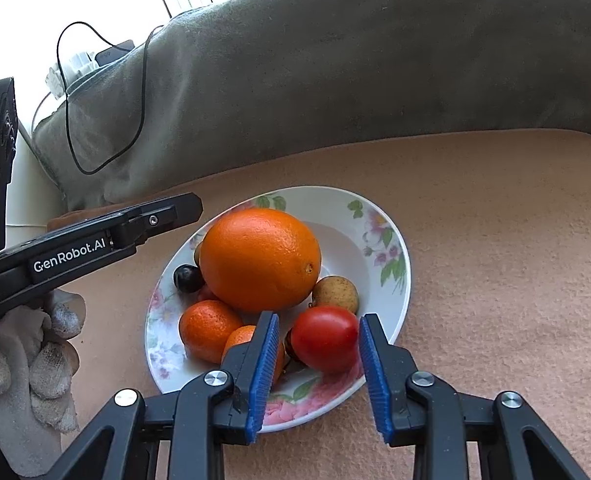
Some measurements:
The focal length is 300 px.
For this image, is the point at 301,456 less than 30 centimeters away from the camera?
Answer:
yes
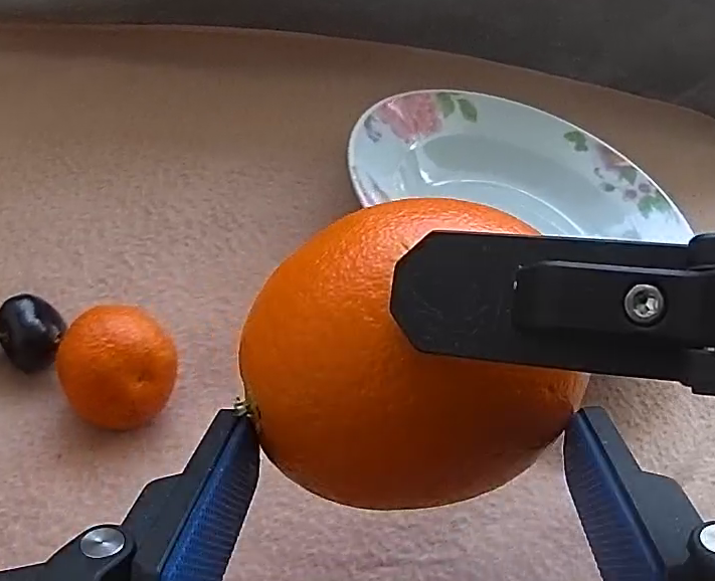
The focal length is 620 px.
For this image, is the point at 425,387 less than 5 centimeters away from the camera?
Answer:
no
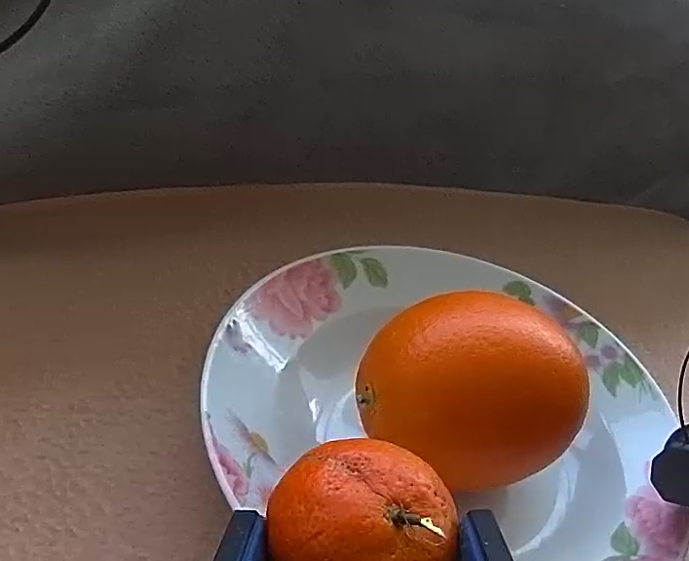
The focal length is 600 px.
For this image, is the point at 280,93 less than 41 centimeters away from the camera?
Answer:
yes
